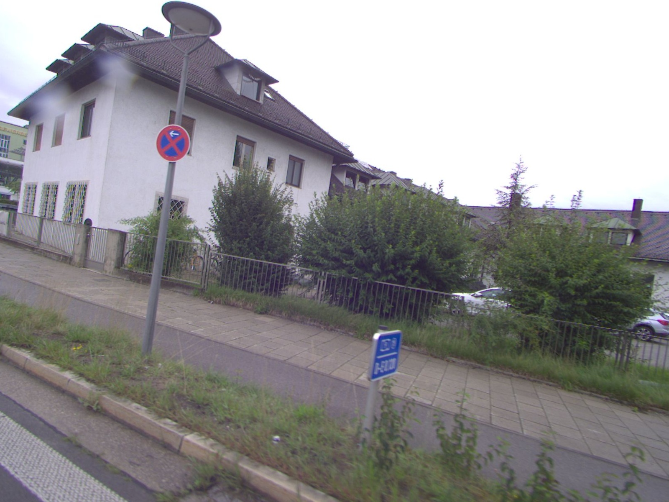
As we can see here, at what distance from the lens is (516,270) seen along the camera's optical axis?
975 centimetres

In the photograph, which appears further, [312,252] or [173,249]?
[173,249]

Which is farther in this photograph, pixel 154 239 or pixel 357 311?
pixel 154 239

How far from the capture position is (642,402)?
22.8ft

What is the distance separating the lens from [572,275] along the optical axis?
8715 millimetres

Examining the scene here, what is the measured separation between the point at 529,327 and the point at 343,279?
12.6 ft

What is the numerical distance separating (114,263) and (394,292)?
743 cm

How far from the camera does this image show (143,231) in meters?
10.9

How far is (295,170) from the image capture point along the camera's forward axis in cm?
2060

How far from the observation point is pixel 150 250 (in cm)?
1097

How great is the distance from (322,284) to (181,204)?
29.8 feet

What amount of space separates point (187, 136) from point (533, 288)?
7.38 m

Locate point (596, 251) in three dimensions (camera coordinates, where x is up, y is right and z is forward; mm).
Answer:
(-8, 5556, 9058)

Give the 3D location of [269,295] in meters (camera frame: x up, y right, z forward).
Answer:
(-0.99, -1.50, 9.34)

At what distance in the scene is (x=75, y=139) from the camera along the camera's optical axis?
16436mm

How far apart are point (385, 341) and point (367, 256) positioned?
5.64ft

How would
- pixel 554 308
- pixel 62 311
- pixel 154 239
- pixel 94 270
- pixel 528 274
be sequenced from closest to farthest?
pixel 62 311 → pixel 554 308 → pixel 528 274 → pixel 154 239 → pixel 94 270

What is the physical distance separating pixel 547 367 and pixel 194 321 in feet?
20.9

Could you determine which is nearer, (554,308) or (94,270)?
(554,308)

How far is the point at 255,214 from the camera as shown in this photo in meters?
10.4

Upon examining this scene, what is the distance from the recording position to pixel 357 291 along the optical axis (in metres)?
9.68

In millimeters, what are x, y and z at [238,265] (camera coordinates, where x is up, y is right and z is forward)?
(-359, -2420, 10255)

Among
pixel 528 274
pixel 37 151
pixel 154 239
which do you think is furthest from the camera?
pixel 37 151
